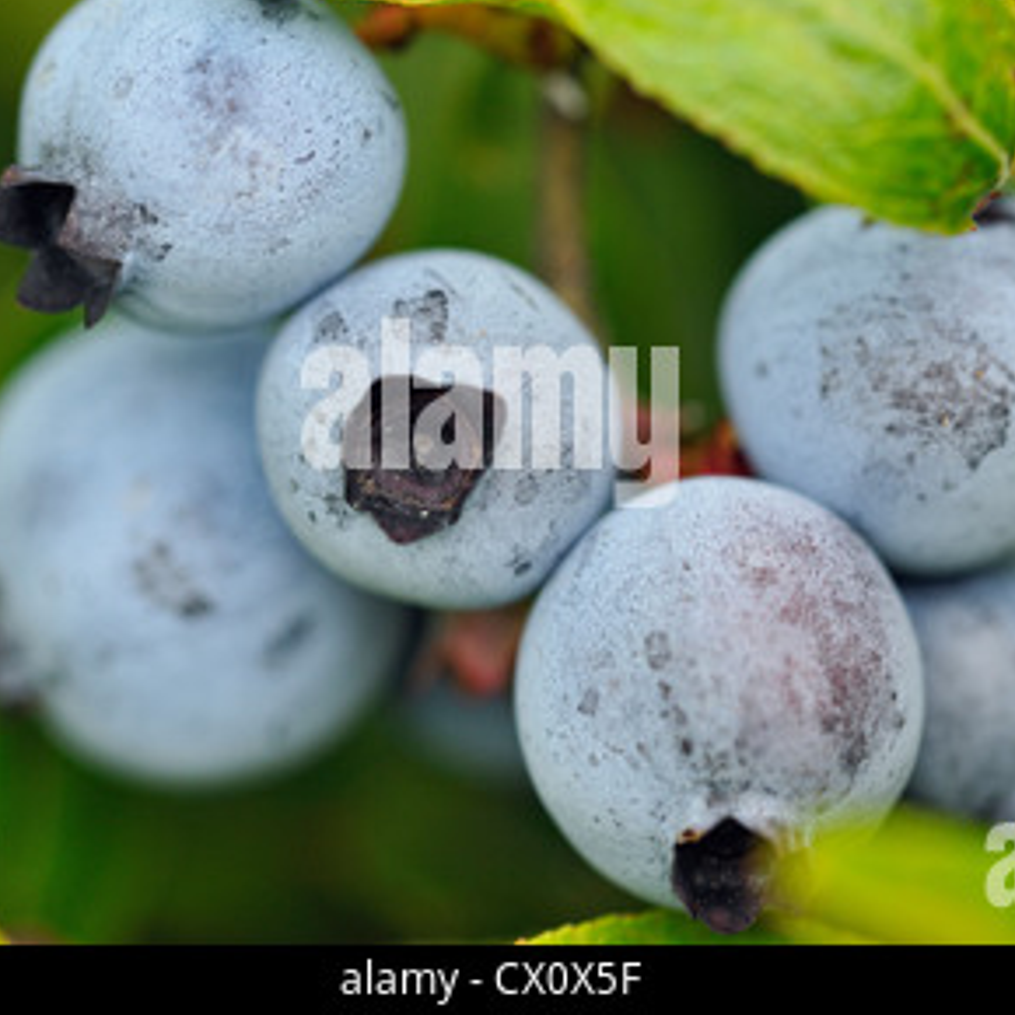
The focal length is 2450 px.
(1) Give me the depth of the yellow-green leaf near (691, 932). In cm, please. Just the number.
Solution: 4.8
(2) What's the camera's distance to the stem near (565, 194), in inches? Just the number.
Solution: 2.3
